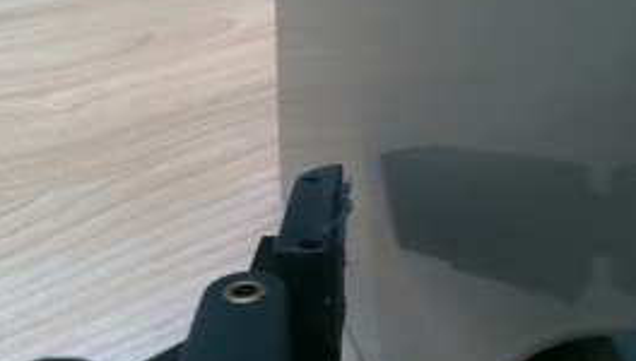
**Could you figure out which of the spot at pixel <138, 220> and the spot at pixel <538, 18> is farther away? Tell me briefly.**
Looks like the spot at pixel <138, 220>.

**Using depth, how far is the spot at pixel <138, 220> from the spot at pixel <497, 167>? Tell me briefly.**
13.9 cm or so.

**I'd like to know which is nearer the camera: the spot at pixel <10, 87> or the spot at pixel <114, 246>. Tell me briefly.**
I'd say the spot at pixel <114, 246>.

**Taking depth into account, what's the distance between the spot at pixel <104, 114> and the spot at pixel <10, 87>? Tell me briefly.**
Looks like 4.6 cm.

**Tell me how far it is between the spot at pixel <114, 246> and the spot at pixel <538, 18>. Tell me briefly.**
It's about 14.9 cm.

